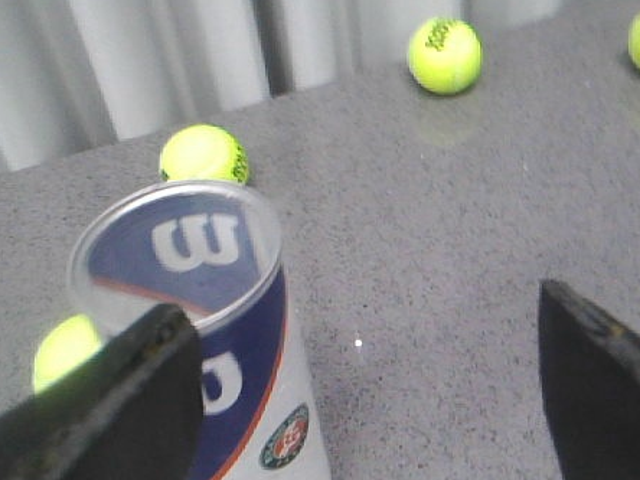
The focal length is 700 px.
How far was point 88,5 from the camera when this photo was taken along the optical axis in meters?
0.573

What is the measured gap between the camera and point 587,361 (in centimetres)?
9.8

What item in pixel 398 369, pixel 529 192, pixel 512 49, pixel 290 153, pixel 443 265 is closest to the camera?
pixel 398 369

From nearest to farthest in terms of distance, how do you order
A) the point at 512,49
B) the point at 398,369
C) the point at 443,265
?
the point at 398,369 → the point at 443,265 → the point at 512,49

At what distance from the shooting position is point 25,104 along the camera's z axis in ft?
2.044

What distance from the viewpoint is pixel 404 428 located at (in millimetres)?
428

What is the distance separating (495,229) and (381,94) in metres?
0.210

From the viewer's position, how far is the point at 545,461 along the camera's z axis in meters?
0.402

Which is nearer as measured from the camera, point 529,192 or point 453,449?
point 453,449

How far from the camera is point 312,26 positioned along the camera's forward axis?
65.3 cm

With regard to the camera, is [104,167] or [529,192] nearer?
[529,192]

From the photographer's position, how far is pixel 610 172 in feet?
1.830

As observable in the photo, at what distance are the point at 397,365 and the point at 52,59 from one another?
407 millimetres

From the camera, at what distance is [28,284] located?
0.548m

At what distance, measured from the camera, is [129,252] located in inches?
10.99

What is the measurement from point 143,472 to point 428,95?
60.6 centimetres

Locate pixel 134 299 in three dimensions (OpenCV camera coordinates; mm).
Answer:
(-69, 22, 274)

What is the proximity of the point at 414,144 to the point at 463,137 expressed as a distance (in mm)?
44

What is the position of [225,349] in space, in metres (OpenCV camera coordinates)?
(-0.031, 0.036, 0.243)

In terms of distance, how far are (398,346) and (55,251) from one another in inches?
11.14

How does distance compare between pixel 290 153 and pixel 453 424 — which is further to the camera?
pixel 290 153

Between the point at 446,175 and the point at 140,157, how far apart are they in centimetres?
27.5

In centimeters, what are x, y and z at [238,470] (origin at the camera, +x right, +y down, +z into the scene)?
(-3.2, 9.2, 29.6)
